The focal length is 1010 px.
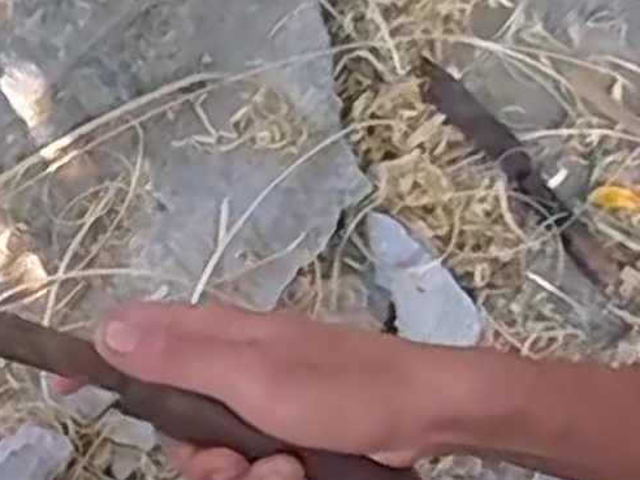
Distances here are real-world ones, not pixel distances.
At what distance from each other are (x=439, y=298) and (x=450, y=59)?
219 mm

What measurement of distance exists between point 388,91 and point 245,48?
0.432ft

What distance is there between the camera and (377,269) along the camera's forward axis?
2.792ft

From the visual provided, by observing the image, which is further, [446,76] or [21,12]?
[446,76]

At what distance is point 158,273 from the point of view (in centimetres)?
81.5

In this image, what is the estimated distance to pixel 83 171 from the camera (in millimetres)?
828

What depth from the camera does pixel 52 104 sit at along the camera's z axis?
813 mm

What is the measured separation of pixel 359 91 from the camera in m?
0.91

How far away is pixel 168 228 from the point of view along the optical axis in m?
0.83

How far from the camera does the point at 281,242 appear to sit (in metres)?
0.83

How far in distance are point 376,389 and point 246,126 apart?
0.49m

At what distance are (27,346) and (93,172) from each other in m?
0.43

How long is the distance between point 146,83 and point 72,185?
0.11 meters

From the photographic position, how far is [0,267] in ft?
2.65

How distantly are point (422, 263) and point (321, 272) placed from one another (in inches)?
3.20

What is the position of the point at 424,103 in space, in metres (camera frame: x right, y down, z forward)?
(0.088, -0.121, 0.913)

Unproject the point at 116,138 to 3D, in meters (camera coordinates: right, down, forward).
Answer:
(-0.173, -0.086, 0.836)

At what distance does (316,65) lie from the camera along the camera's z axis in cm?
87.3

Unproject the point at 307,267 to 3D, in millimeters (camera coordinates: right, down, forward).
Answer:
(-13, 23, 858)
